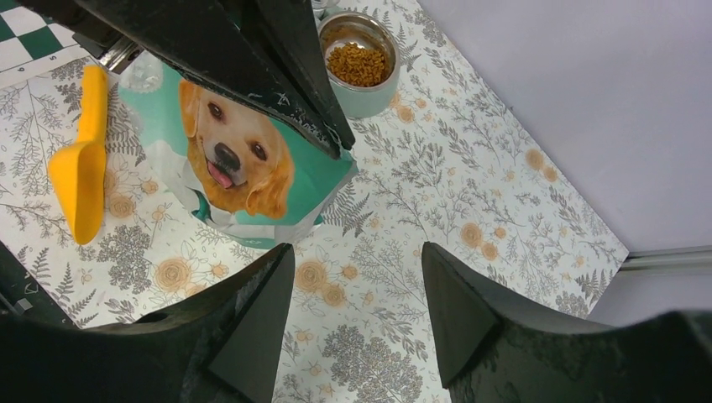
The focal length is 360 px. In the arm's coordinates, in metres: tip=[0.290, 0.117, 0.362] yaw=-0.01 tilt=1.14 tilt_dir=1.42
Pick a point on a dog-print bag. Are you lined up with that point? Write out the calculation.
Dog-print bag: at (250, 178)
Where the gripper would land if lowered straight down: (285, 283)
Gap right in the image ~ -0.048 m
Gap up in the image ~ 0.062 m
Image right, in the arm's axes = (cos(yaw), sin(yaw)) = (cos(-0.01), sin(-0.01)) = (1.000, -0.010)
Image up, in the arm's axes = (-sin(yaw), cos(yaw)) = (0.010, 1.000)
Move = gap right * image right + gap up * image up = -0.048 * (1.000, -0.010) + 0.062 * (0.010, 1.000) = (-0.047, 0.062) m
Target = tip + move = (0.290, 0.117) + (-0.047, 0.062) = (0.243, 0.179) m
Distance to move = sqrt((-0.047)**2 + 0.062**2) = 0.078 m
Lined up (within 0.02 m)? 0.078 >= 0.02, so no
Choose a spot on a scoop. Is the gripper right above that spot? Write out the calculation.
Scoop: at (77, 161)
Where the gripper would land if lowered straight down: (285, 283)
Gap right in the image ~ -0.236 m
Gap up in the image ~ 0.126 m
Image right, in the arm's axes = (cos(yaw), sin(yaw)) = (cos(-0.01), sin(-0.01)) = (1.000, -0.010)
Image up, in the arm's axes = (-sin(yaw), cos(yaw)) = (0.010, 1.000)
Move = gap right * image right + gap up * image up = -0.236 * (1.000, -0.010) + 0.126 * (0.010, 1.000) = (-0.235, 0.128) m
Target = tip + move = (0.290, 0.117) + (-0.235, 0.128) = (0.055, 0.245) m
Distance to move = sqrt((-0.235)**2 + 0.128**2) = 0.268 m
Lined up (within 0.02 m)? 0.268 >= 0.02, so no
